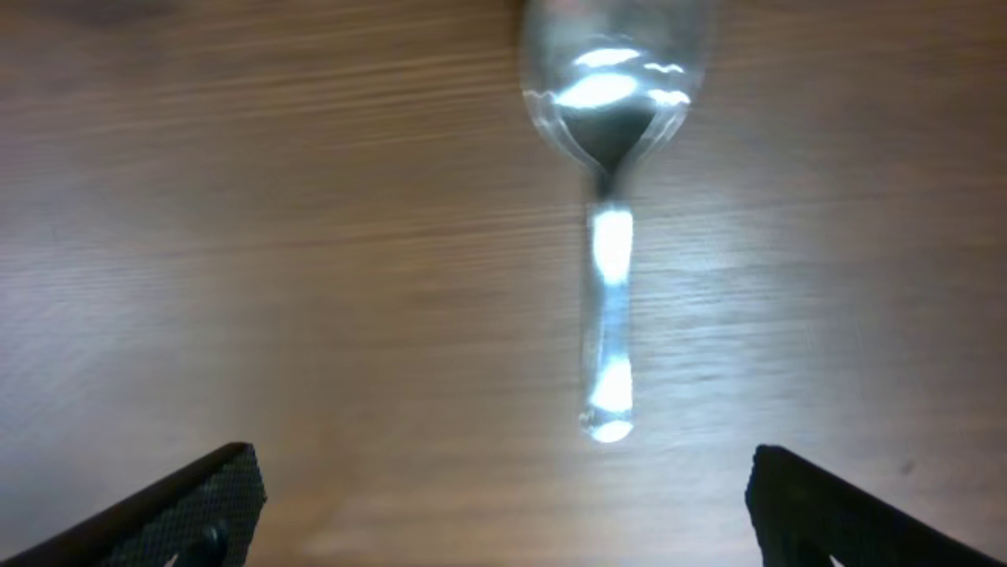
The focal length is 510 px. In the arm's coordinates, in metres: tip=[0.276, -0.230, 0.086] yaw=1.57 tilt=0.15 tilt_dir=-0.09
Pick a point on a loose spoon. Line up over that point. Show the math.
Loose spoon: at (606, 237)
Going straight down, the gripper lands at: (504, 232)
Gap right in the picture ≈ 0.034 m
Gap up in the picture ≈ -0.001 m
Picture right, in the arm's axes = (cos(yaw), sin(yaw)) = (cos(1.57), sin(1.57)) = (0.001, 1.000)
Picture up, in the arm's axes = (-sin(yaw), cos(yaw)) = (-1.000, 0.001)
Move = gap right × picture right + gap up × picture up = 0.034 × (0.001, 1.000) + (-0.001) × (-1.000, 0.001) = (0.001, 0.034) m
Target = tip + move = (0.276, -0.230) + (0.001, 0.034) = (0.277, -0.196) m
Length of the move = √(0.001² + 0.034²) = 0.034 m
Lined up to begin with (within 0.02 m)? 0.034 ≥ 0.02, so no
